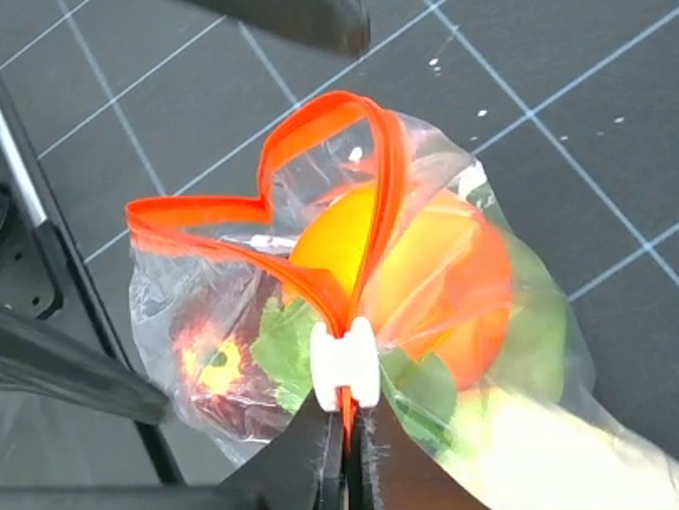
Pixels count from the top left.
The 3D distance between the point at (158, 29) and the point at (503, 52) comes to twenty-six centimetres.
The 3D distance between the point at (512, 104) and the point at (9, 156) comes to thirty-seven centimetres.
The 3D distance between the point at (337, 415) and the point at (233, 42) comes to forty-two centimetres.
